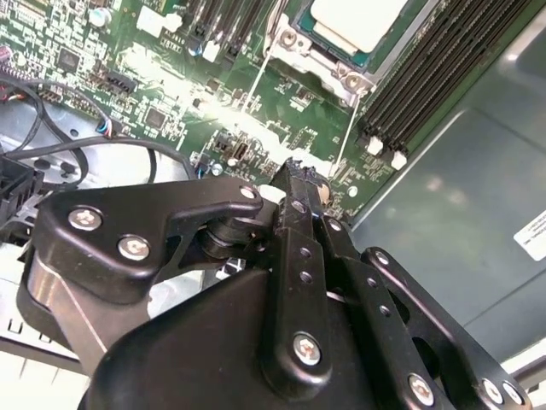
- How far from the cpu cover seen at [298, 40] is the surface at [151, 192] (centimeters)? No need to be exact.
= 15
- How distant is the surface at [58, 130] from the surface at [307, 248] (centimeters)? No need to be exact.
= 21
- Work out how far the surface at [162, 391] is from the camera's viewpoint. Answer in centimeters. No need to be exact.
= 5
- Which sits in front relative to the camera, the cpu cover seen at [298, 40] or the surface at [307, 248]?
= surface at [307, 248]
